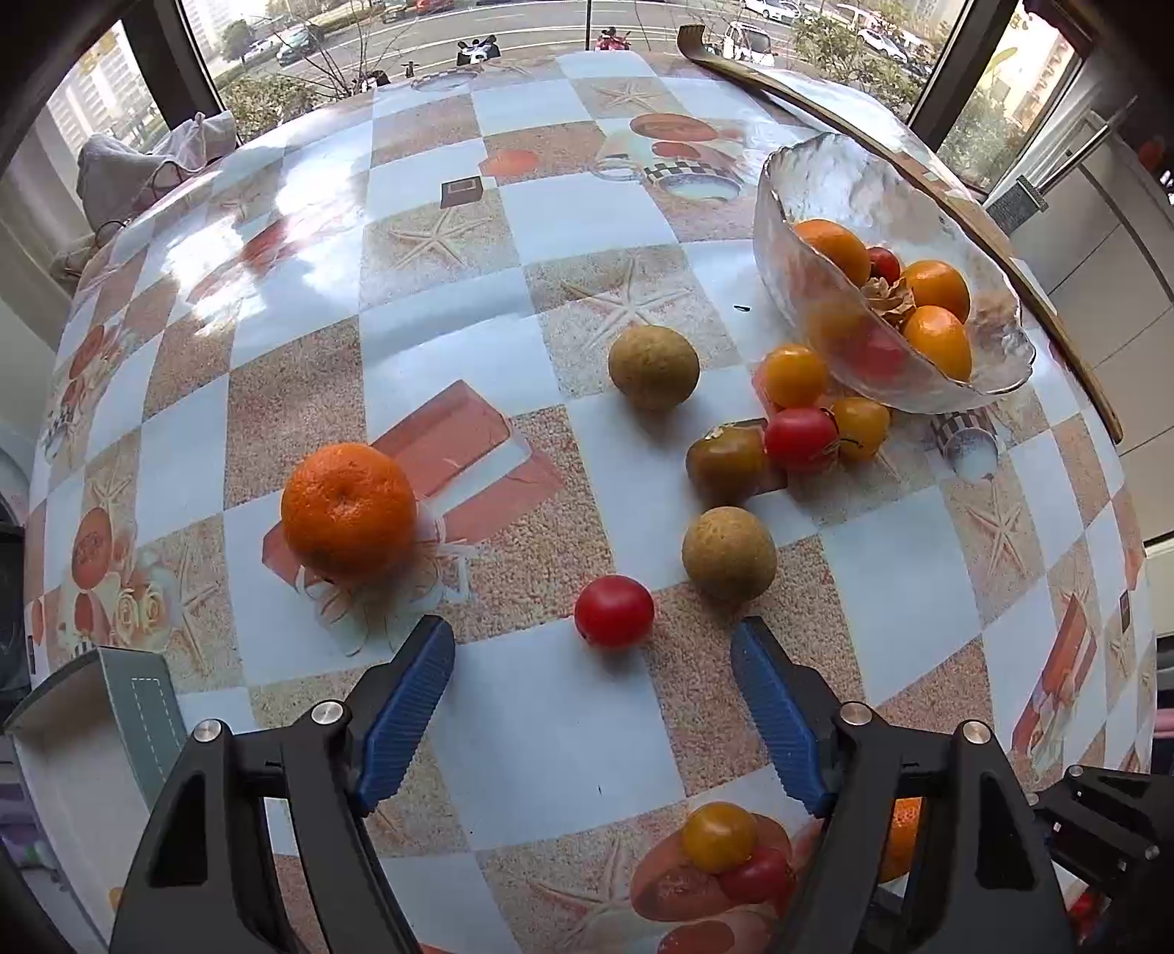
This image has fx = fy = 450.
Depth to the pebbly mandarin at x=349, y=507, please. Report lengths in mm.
It's roughly 98 mm from the lens.
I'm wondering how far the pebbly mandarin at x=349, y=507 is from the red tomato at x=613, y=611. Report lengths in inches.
Best guess: 2.7 in.
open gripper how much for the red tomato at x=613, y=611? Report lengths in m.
It measures about 0.021 m.
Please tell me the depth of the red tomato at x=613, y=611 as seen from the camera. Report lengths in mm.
Looks like 108 mm.
